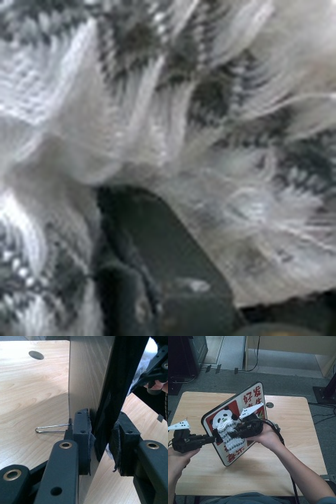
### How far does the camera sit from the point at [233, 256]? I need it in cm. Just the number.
10.0

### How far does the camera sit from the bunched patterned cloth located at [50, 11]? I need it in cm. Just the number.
7.0

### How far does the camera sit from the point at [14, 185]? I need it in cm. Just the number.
7.8

